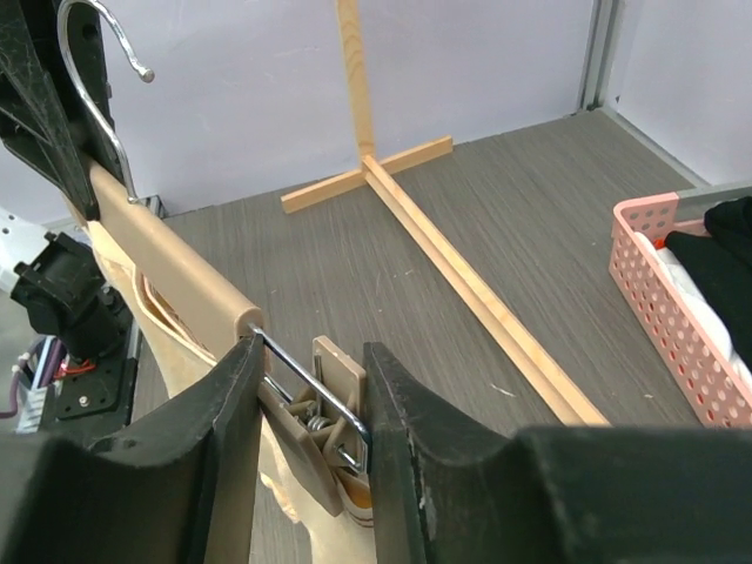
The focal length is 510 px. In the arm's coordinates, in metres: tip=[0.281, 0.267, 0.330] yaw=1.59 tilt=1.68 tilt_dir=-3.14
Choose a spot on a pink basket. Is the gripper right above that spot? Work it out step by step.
Pink basket: pixel (725, 404)
Going straight down, the gripper lands: below the image
Error right in the image ≈ 0.273 m
Error up in the image ≈ 0.118 m
Image right, in the arm's axes = (cos(yaw), sin(yaw)) = (cos(1.59), sin(1.59)) = (-0.019, 1.000)
Image up, in the arm's axes = (-sin(yaw), cos(yaw)) = (-1.000, -0.019)
Move = error right × image right + error up × image up = 0.273 × (-0.019, 1.000) + 0.118 × (-1.000, -0.019) = (-0.123, 0.271) m
Goal = tip + move = (0.281, 0.267) + (-0.123, 0.271) = (0.158, 0.538) m
Length of the move = √((-0.123)² + 0.271²) = 0.298 m
Lined up (within 0.02 m)? 0.298 ≥ 0.02, so no
